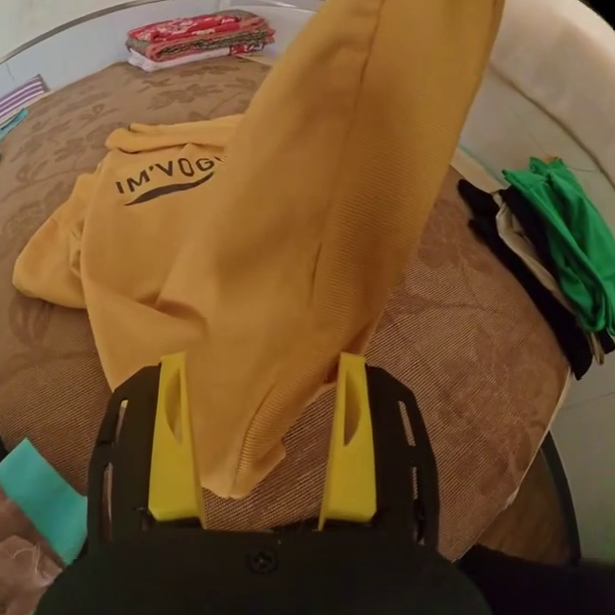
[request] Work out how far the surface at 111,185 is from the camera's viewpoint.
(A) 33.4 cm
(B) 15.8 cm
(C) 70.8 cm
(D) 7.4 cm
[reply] (A)
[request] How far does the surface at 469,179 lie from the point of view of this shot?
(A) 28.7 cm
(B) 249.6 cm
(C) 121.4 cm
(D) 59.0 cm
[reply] (D)
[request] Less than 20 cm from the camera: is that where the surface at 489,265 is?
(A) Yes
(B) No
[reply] (B)
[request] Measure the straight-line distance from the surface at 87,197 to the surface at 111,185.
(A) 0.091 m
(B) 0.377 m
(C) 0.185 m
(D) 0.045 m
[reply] (A)
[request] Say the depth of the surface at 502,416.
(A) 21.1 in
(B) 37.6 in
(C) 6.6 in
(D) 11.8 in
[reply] (D)
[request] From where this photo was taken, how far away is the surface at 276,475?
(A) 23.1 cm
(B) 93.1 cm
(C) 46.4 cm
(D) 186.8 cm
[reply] (A)
